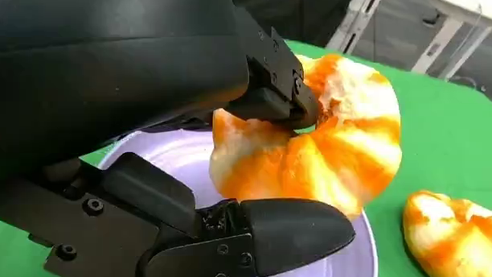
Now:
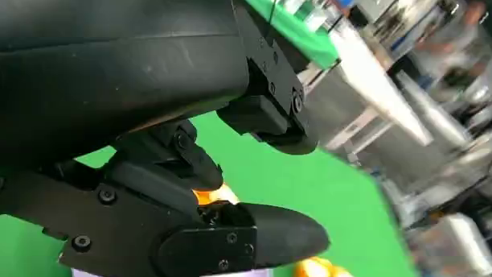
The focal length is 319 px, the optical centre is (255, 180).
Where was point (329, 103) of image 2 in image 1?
[396, 40]
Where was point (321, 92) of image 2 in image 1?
[384, 30]
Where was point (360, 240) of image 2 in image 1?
[483, 165]
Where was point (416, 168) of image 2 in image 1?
out of view
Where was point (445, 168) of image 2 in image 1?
out of view
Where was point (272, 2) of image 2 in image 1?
out of view
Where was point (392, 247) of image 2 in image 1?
out of view
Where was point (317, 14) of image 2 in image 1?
out of view
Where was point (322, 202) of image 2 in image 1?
[418, 128]
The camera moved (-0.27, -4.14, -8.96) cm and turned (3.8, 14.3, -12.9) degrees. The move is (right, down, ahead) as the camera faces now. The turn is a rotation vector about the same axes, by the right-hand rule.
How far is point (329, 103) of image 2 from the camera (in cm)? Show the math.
In image 1: (396, 40)
Lens distortion: small
Without the rotation = (396, 40) rotated by (-3.8, -14.3, 12.9) degrees = (329, 97)
Shift in y = 97 − 103 = -6 px, too small to triangulate
Estimated depth ≈ 307.0 cm
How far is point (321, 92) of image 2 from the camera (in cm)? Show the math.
In image 1: (384, 30)
Lens distortion: small
Without the rotation = (384, 30) rotated by (-3.8, -14.3, 12.9) degrees = (321, 86)
Shift in y = 86 − 92 = -6 px, too small to triangulate
Estimated depth ≈ 312.1 cm
